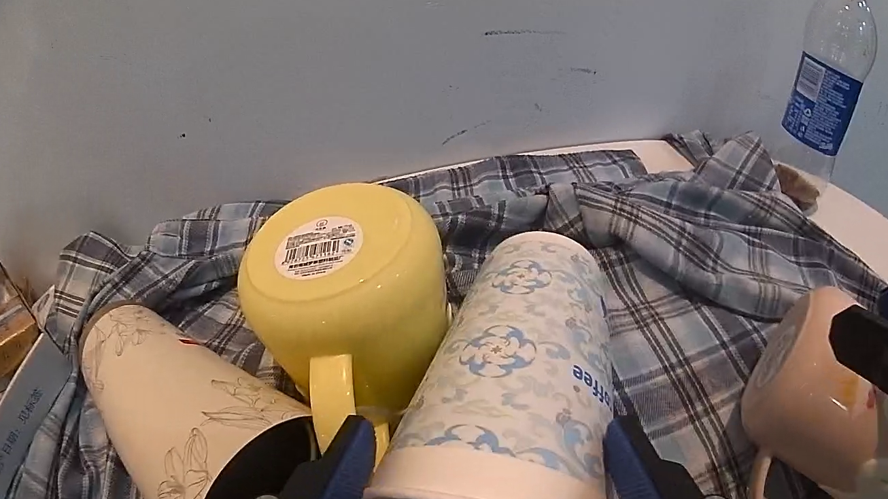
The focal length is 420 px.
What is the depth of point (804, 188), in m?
0.291
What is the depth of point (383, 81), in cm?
26.6
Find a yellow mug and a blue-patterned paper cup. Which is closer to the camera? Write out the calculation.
Yellow mug: at (341, 279), depth ≈ 13.4 cm
Blue-patterned paper cup: at (489, 478), depth ≈ 9.4 cm
Depths: 9.4 < 13.4
Answer: blue-patterned paper cup
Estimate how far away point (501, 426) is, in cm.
10.7
